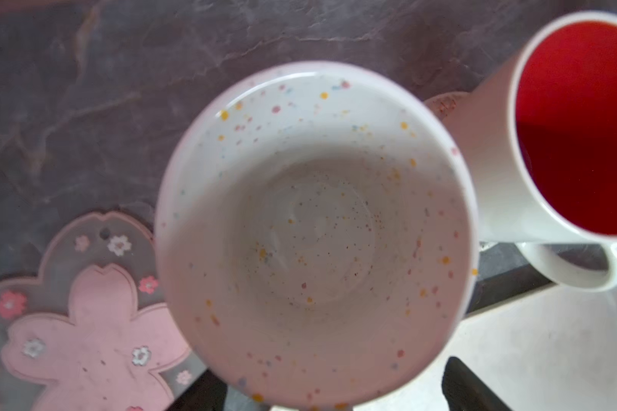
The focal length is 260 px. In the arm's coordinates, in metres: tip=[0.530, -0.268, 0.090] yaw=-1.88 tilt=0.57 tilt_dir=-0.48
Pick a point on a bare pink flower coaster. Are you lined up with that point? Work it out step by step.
Bare pink flower coaster: pixel (84, 361)
Going straight down, the gripper lands at: (333, 376)
Gap right in the picture ≈ -0.137 m
Gap up in the picture ≈ -0.015 m (measured parallel to the ground, though from here the point appears above the landing spot)
Picture right, in the arm's axes = (cos(yaw), sin(yaw)) = (cos(-1.88), sin(-1.88)) = (-0.304, -0.953)
Picture up, in the arm's axes = (-sin(yaw), cos(yaw)) = (0.953, -0.304)
Move = gap right · picture right + gap up · picture up = -0.137 · (-0.304, -0.953) + (-0.015) · (0.953, -0.304) = (0.027, 0.135) m
New position = tip + move = (0.530, -0.268) + (0.027, 0.135) = (0.557, -0.133) m
Length of the move = √(0.027² + 0.135²) = 0.138 m
Lined up (within 0.02 m)? 0.138 ≥ 0.02, so no
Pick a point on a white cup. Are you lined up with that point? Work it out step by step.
White cup: pixel (575, 132)
Going straight down, the gripper lands at: (333, 376)
Gap right in the picture ≈ 0.133 m
Gap up in the picture ≈ 0.100 m
Picture right, in the arm's axes = (cos(yaw), sin(yaw)) = (cos(-1.88), sin(-1.88)) = (-0.304, -0.953)
Picture up, in the arm's axes = (-sin(yaw), cos(yaw)) = (0.953, -0.304)
Move = gap right · picture right + gap up · picture up = 0.133 · (-0.304, -0.953) + 0.100 · (0.953, -0.304) = (0.055, -0.157) m
New position = tip + move = (0.530, -0.268) + (0.055, -0.157) = (0.585, -0.425) m
Length of the move = √(0.055² + (-0.157)²) = 0.166 m
Lined up (within 0.02 m)? 0.166 ≥ 0.02, so no
